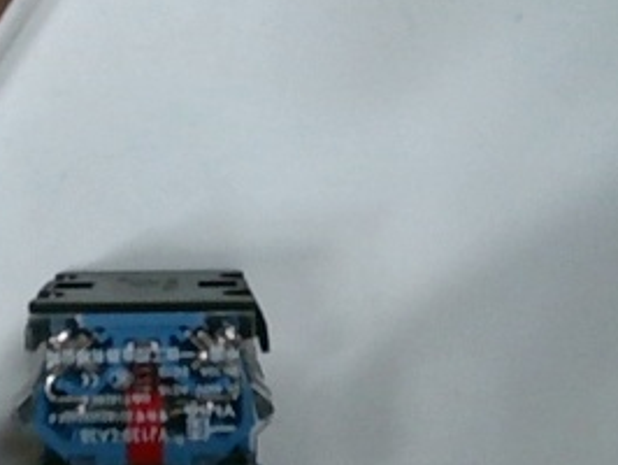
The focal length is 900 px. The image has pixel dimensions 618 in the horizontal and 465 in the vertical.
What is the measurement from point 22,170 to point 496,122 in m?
0.086

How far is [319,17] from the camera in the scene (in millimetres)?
160

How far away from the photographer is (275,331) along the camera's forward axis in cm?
16.6

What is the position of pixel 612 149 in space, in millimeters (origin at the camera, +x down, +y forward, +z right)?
(-15, 171, 54)

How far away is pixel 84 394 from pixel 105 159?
4.5cm

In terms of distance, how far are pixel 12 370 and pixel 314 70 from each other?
0.077 m

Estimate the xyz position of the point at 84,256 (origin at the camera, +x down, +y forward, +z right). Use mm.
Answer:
(4, 159, -41)

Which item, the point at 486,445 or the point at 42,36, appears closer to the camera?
the point at 42,36

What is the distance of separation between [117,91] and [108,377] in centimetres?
5.3

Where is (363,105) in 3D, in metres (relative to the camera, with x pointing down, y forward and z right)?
(-0.023, 0.163, 0.009)

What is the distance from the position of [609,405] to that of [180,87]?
0.324ft

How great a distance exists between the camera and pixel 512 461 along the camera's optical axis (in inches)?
6.91

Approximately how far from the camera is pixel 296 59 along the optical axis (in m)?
0.160

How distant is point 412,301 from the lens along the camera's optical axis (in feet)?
0.554

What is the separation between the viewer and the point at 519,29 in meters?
0.165

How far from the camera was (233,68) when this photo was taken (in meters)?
0.159

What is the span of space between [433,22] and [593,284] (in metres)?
0.057

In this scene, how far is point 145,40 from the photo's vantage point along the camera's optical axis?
157 mm

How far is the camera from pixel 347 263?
0.166 m
